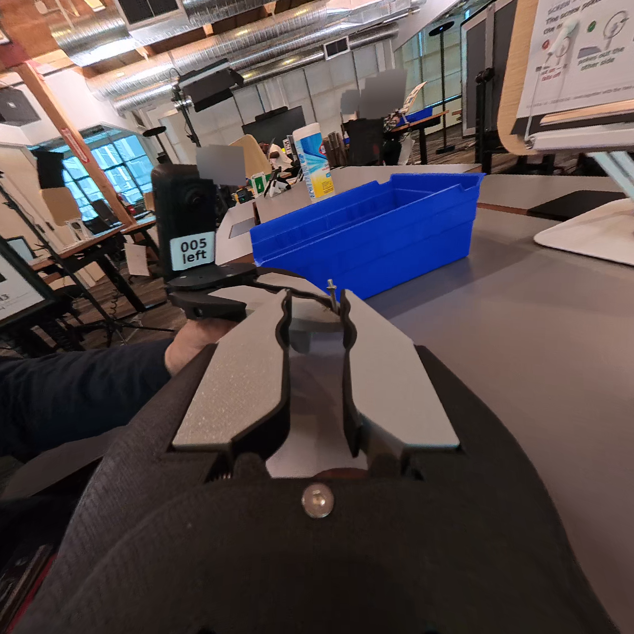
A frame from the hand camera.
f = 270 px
Pixel 283,373 and the screw at 332,292: which one is nearer to the camera?
a: the screw at 332,292
b: pixel 283,373
b
Identify the one closer to the camera: pixel 123,95 or the wipes canister at 314,164.
a: pixel 123,95
b: the wipes canister at 314,164
b
i need the depth for pixel 9,76
a: 972.8 cm
b: 376.6 cm
c: 605.3 cm
b
Check whether the distance from the camera to pixel 50,16 is below 200 cm.
a: No
b: Yes
a
Is pixel 473,28 more remote from the camera than pixel 141,377?
a: No
b: Yes
b
Compute the depth of pixel 504,507 in camera coordinates.
a: 5.2 cm
b: 2.4 cm
c: 0.5 cm
d: 1.1 cm
a
